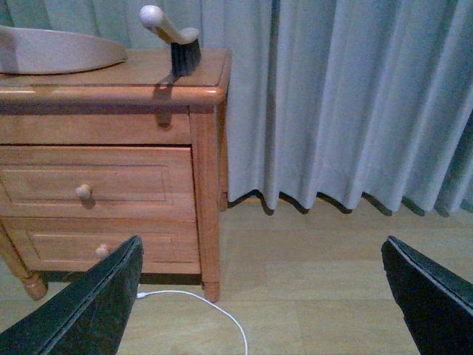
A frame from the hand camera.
[request] Would pushing the brush handle located at (155, 20) toward the gripper mean moving it leftward in the camera's view?
[reply] no
[request] If the wooden nightstand located at (114, 151) were dragged vertically to the bottom of the photo, would the bottom-right quarter contain it?
[reply] no
